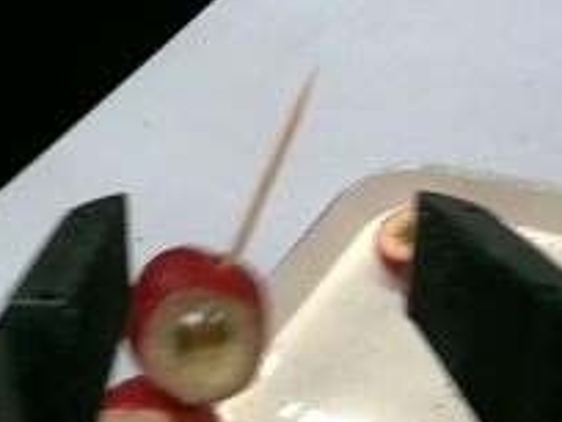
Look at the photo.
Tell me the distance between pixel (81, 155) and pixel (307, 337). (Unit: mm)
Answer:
Best guess: 300 mm.
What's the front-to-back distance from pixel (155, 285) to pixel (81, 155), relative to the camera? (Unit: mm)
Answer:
Around 368 mm deeper.
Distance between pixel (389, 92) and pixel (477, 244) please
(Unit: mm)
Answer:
267 mm or so.
